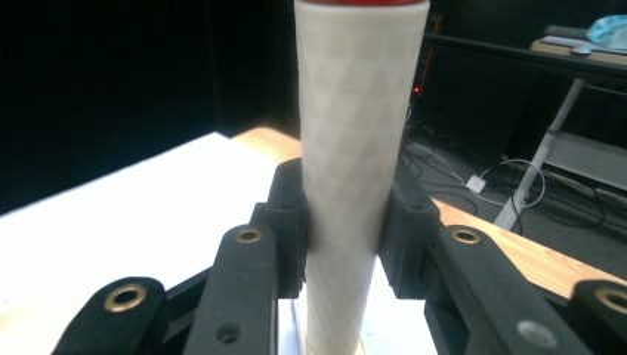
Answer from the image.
> Which would the camera see as farther away: the spot at pixel [271, 92] or the spot at pixel [191, 79]?
Farther: the spot at pixel [271, 92]
> Distance, the spot at pixel [191, 79] to the spot at pixel [475, 30]?
Just about 1.410 meters.
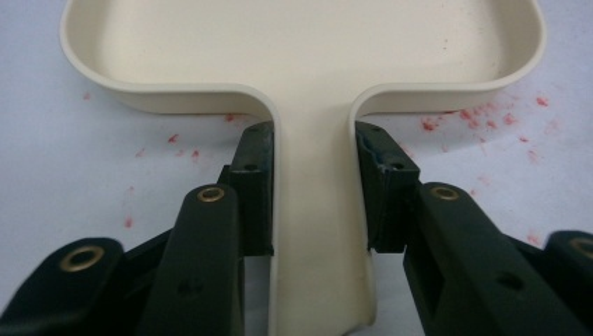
> Distance, the spot at pixel [540, 182] to the spot at pixel [353, 191]?
Just about 0.074 meters.
